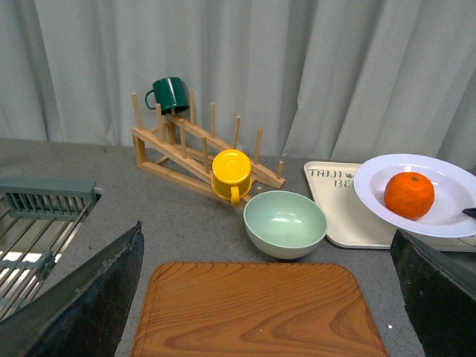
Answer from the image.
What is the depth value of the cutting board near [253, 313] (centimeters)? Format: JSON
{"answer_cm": 38.8}
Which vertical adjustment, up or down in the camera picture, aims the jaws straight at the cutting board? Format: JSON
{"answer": "down"}
